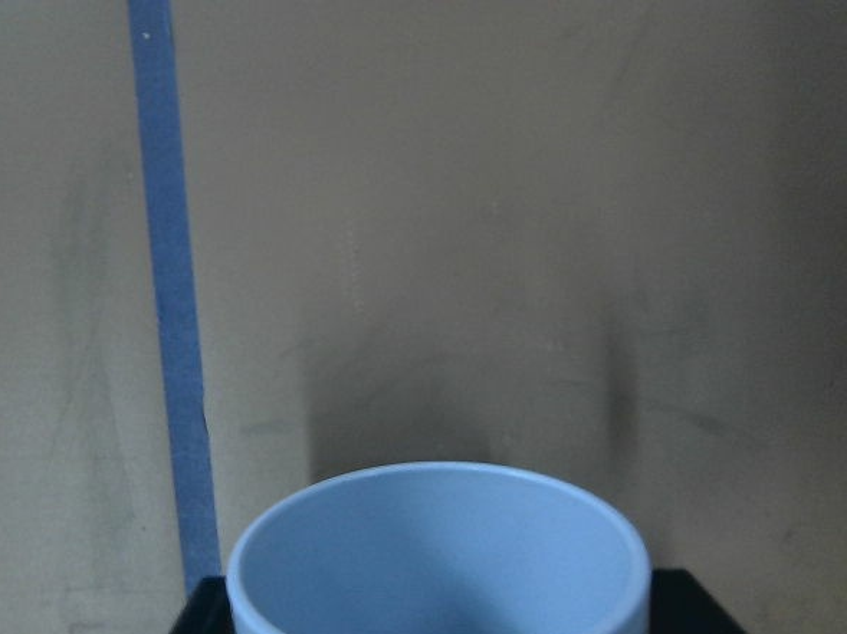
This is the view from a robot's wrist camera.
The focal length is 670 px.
how much the gripper must go left-right, up-down and front-back for touching the cup? Report lengths in mm. No need to be exact. Return JSON. Use signs: + is right and down and forward. Answer: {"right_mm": -7, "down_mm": -2, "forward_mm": 3}
